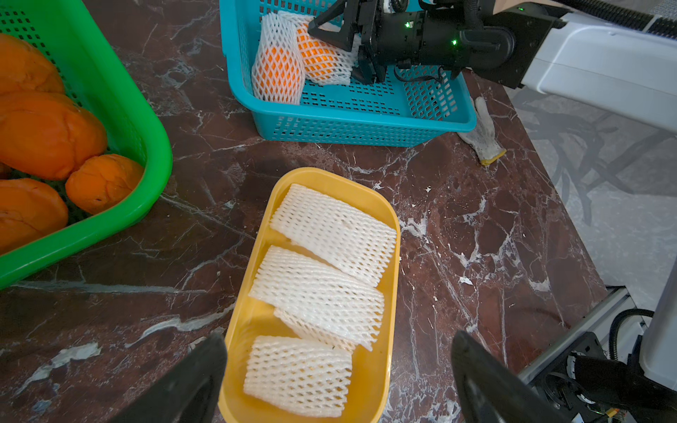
Query: remaining gripper advance to the orange @ (x=109, y=175) (centimeters)?
Result: 13.6
Query: From fingertips to the green basket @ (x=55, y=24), what's the distance (centimeters)?
Result: 39.0
Query: What's the planar correction from the current tool axis to the orange @ (x=109, y=175) (centimeters)? Positive means right and up.
Result: -19.9, 2.0
Query: Robot, how far forward along the approach axis is the yellow tray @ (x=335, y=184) from your fingertips (centimeters)?
Result: 21.4
